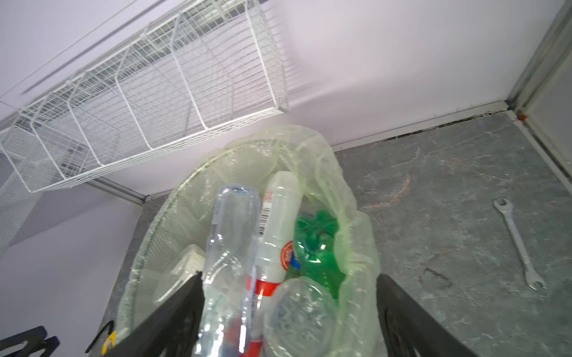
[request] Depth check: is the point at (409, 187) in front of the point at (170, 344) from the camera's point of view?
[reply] no
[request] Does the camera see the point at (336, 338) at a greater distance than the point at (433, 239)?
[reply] no
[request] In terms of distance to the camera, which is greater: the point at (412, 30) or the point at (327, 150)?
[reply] the point at (412, 30)
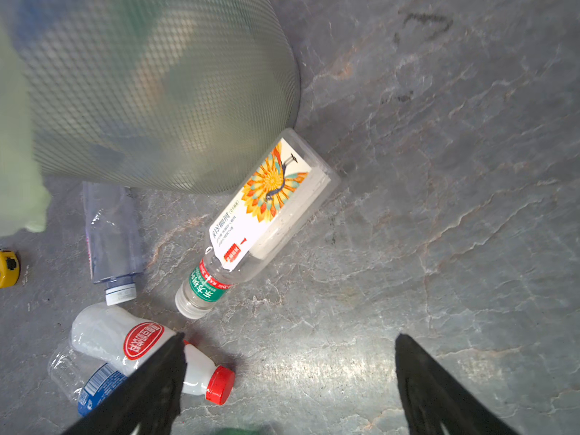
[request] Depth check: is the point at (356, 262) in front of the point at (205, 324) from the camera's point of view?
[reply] yes
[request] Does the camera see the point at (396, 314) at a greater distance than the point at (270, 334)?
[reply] no
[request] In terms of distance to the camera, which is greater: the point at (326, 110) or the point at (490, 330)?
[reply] the point at (326, 110)
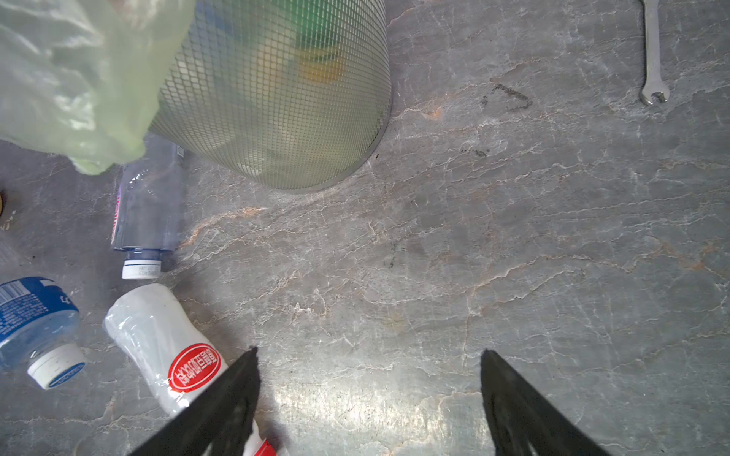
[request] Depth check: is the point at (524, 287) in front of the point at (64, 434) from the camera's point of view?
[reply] yes
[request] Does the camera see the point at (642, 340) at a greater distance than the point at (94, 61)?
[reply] yes
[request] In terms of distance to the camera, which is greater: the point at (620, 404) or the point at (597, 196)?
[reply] the point at (597, 196)
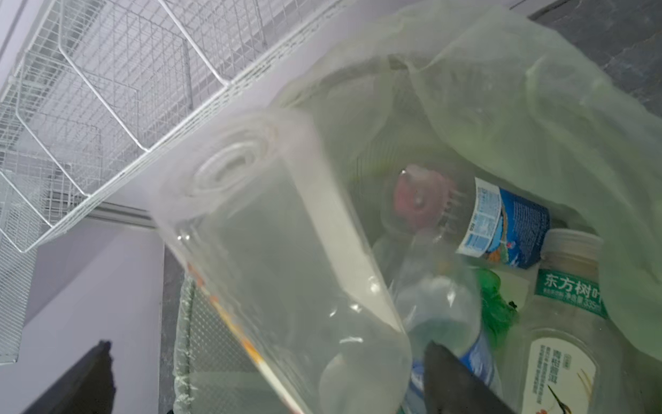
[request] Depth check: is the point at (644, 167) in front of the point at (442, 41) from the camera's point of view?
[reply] yes
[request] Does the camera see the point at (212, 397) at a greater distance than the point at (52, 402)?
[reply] yes
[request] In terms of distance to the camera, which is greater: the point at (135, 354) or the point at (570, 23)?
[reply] the point at (135, 354)
